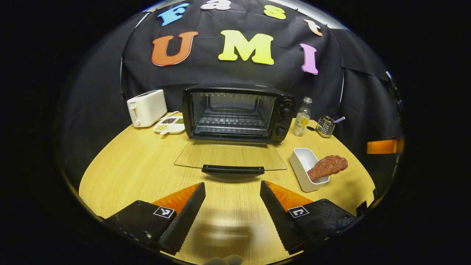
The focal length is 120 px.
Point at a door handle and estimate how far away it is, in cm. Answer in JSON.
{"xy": [233, 169], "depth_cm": 23.5}
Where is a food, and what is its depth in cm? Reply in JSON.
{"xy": [327, 166], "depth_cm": 21.6}
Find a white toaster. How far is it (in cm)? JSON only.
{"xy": [146, 108], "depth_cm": 39.6}
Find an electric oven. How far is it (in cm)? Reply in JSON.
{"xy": [237, 115], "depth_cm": 49.6}
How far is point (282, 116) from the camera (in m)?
0.33
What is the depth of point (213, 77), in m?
0.59
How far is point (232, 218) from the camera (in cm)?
17.1
